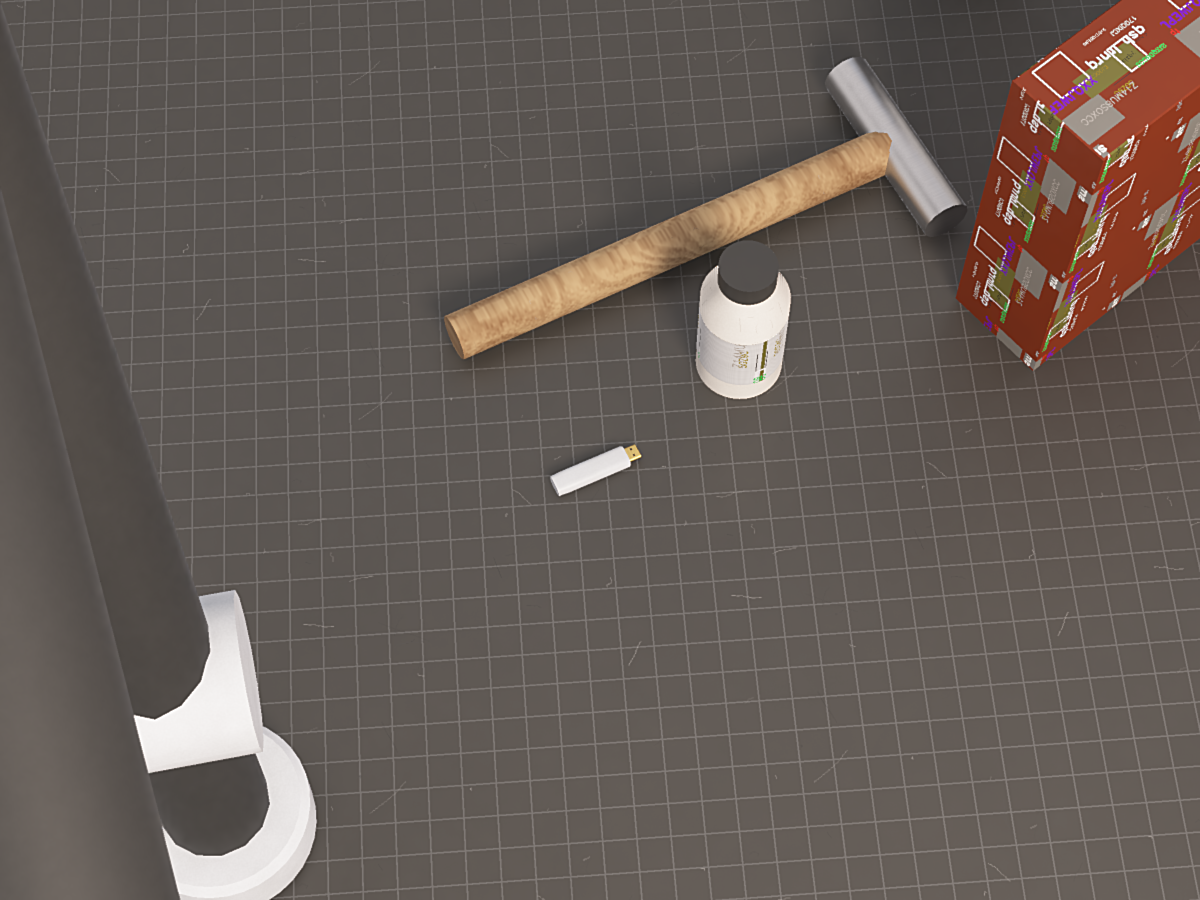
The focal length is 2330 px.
How far from the camera would you say the bottle at (742,321) is (centimeters)?
Answer: 116.5 centimeters
Hey, which is nearer the camera, the plug at (594,469) or the surface at (133,679)?
Answer: the surface at (133,679)
What is the depth value of the surface at (451,531) (centimeters)?
Answer: 119.4 centimeters
Estimate the true distance between the surface at (901,163) and the hammer at (733,216). In centimeters, please.
Answer: 9.8 centimeters
